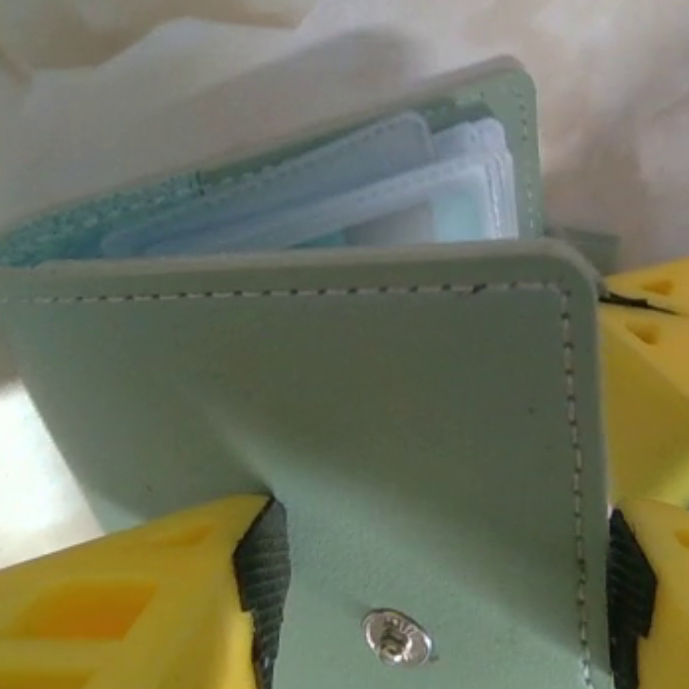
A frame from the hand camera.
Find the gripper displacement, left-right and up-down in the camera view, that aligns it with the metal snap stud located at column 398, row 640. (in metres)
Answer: left: 0.006 and down: 0.018
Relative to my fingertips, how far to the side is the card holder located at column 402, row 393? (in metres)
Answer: left: 0.004
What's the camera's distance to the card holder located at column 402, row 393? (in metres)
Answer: 0.081
